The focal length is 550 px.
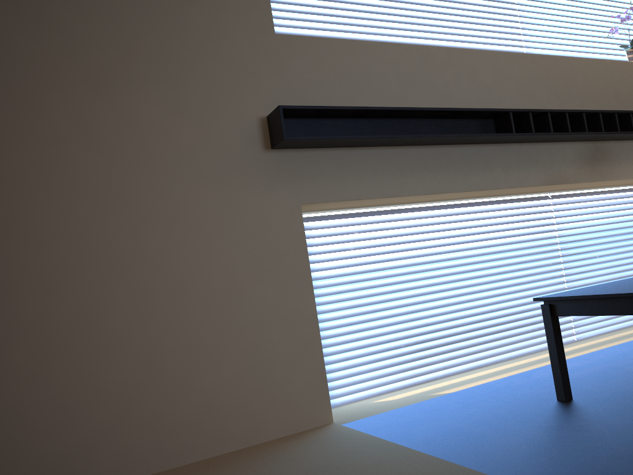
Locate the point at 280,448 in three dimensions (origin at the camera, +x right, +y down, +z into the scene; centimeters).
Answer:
(-20, 118, 304)

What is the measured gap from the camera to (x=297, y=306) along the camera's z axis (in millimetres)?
3427

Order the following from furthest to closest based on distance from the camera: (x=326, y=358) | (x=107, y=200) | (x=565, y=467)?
(x=326, y=358)
(x=107, y=200)
(x=565, y=467)

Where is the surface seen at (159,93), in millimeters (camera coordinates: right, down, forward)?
(-916, -839, 3232)

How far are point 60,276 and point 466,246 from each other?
10.2ft

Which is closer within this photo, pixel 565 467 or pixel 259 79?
pixel 565 467

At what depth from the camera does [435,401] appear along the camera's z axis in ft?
11.7

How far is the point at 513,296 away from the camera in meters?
4.73

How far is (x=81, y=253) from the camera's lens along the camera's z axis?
9.58ft

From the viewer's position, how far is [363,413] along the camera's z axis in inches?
139

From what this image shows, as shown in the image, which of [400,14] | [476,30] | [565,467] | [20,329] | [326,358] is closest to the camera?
[565,467]

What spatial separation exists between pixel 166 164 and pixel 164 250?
503 mm

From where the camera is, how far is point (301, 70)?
368 centimetres

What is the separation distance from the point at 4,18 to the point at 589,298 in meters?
3.43

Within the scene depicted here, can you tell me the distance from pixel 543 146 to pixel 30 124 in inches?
151

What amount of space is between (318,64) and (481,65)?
4.89 feet

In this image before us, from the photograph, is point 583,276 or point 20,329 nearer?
point 20,329

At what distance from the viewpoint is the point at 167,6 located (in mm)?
3332

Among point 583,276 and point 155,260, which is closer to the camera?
point 155,260

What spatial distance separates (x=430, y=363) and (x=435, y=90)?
6.84 ft

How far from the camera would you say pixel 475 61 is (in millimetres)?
4414

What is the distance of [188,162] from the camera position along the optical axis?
325cm

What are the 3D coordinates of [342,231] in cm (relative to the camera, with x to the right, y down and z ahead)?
(19, -4, 406)
